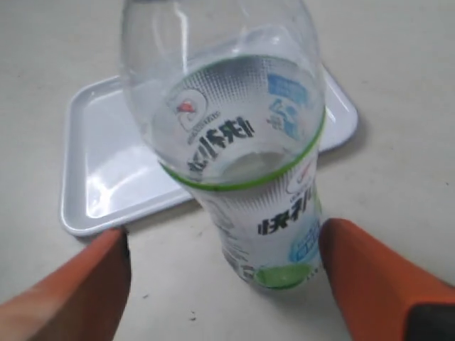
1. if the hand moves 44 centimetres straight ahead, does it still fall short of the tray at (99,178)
no
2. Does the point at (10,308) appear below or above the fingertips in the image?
below
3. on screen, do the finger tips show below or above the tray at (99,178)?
below
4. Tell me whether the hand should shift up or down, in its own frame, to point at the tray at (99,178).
down
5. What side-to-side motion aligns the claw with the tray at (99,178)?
0.120 metres to the left
